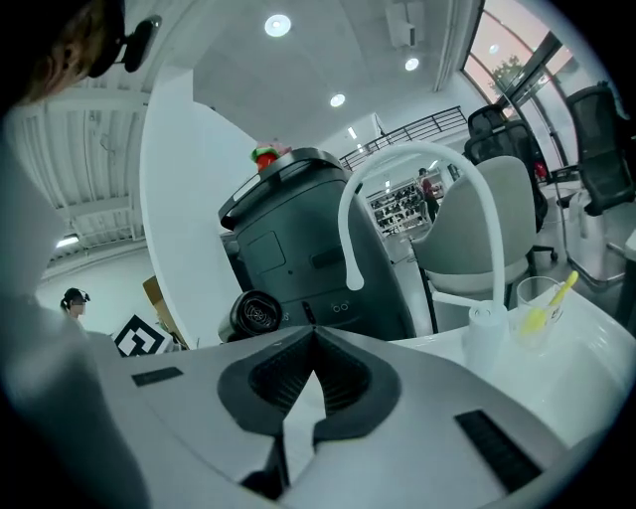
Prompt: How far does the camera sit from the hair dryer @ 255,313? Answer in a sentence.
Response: The hair dryer @ 255,313 sits 0.18 metres from the camera.

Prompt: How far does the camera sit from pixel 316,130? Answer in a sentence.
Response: Pixel 316,130 sits 4.89 metres from the camera.

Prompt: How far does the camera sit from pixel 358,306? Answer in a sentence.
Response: Pixel 358,306 sits 0.44 metres from the camera.

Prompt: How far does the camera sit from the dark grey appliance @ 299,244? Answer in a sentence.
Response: The dark grey appliance @ 299,244 sits 0.47 metres from the camera.

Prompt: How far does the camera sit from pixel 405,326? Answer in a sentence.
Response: Pixel 405,326 sits 0.48 metres from the camera.

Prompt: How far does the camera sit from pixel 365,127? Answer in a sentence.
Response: Pixel 365,127 sits 5.02 metres from the camera.

